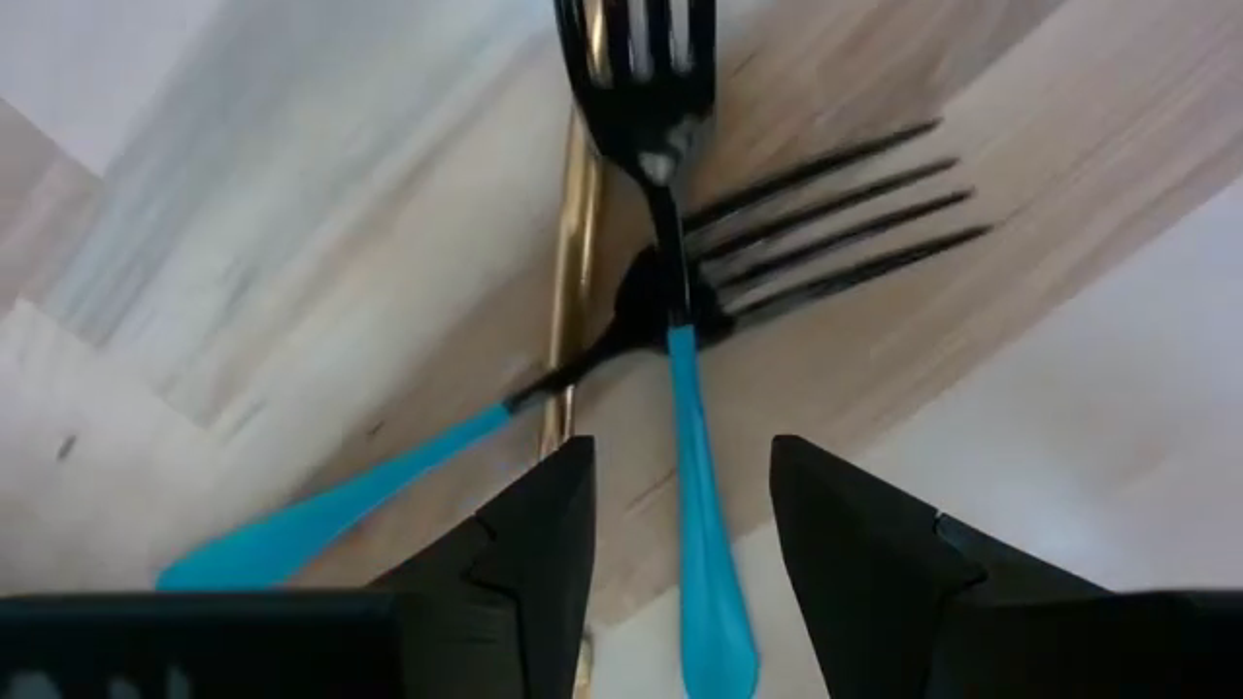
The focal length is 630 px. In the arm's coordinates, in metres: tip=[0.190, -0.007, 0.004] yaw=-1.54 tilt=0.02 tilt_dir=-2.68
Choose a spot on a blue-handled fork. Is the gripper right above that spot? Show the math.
Blue-handled fork: at (692, 509)
Going straight down, the gripper lands at: (680, 435)
Offset right in the image ≈ 0.002 m
Offset up in the image ≈ -0.017 m
Image right, in the arm's axes = (cos(yaw), sin(yaw)) = (cos(-1.54), sin(-1.54)) = (0.031, -1.000)
Image up, in the arm's axes = (-sin(yaw), cos(yaw)) = (1.000, 0.031)
Move = offset right × image right + offset up × image up = 0.002 × (0.031, -1.000) + (-0.017) × (1.000, 0.031) = (-0.017, -0.003) m
Goal = tip + move = (0.190, -0.007) + (-0.017, -0.003) = (0.173, -0.010) m
Distance to move = √((-0.017)² + (-0.003)²) = 0.017 m
Lined up (within 0.02 m)? 0.017 < 0.02, so yes
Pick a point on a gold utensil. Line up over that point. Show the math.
Gold utensil: at (570, 253)
Going straight down, the gripper lands at: (680, 435)
Offset right in the image ≈ -0.020 m
Offset up in the image ≈ 0.035 m
Image right, in the arm's axes = (cos(yaw), sin(yaw)) = (cos(-1.54), sin(-1.54)) = (0.031, -1.000)
Image up, in the arm's axes = (-sin(yaw), cos(yaw)) = (1.000, 0.031)
Move = offset right × image right + offset up × image up = -0.020 × (0.031, -1.000) + 0.035 × (1.000, 0.031) = (0.034, 0.021) m
Goal = tip + move = (0.190, -0.007) + (0.034, 0.021) = (0.224, 0.014) m
Distance to move = √(0.034² + 0.021²) = 0.040 m
Lined up before moving (within 0.02 m)? 0.040 ≥ 0.02, so no
